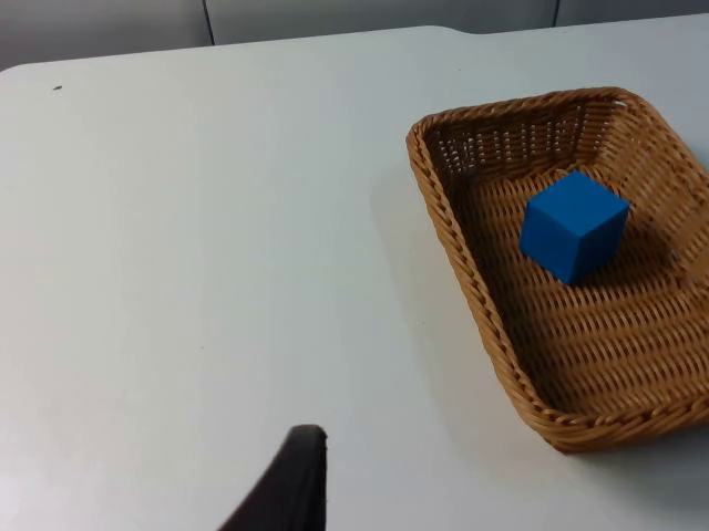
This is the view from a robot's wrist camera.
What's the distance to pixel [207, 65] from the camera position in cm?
74.0
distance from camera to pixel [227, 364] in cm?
47.9
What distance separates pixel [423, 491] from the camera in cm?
41.1
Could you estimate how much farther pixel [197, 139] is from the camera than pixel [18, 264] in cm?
9.9
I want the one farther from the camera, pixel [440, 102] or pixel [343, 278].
pixel [440, 102]
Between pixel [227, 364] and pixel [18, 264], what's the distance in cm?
21.0
